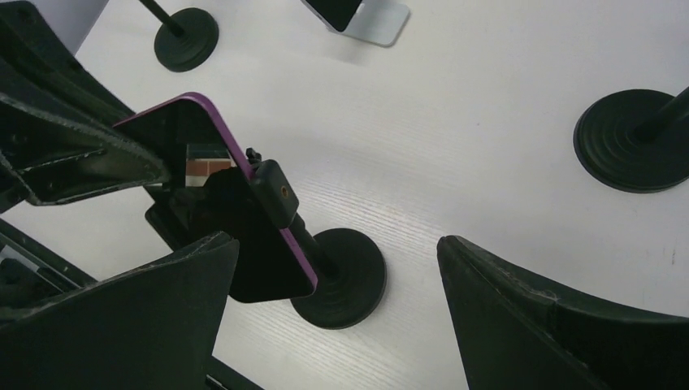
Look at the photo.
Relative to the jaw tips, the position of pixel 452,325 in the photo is lower.
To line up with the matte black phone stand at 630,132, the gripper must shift right.
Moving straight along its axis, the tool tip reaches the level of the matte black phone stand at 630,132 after 197 millimetres.
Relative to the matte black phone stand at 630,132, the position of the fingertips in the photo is lower.
